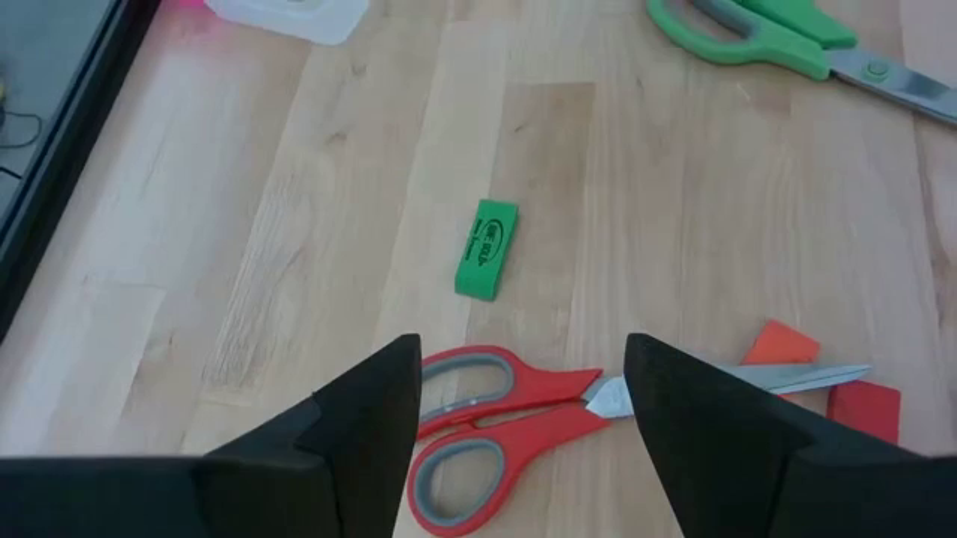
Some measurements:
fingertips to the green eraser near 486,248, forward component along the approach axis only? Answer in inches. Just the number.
5.0
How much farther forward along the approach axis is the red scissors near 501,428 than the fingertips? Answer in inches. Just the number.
2.8
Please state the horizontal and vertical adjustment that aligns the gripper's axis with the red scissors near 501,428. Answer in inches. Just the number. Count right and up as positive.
(-0.1, -2.9)
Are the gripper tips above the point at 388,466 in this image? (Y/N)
Y
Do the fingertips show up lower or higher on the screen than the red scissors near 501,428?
higher
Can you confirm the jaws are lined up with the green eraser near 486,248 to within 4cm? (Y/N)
Y
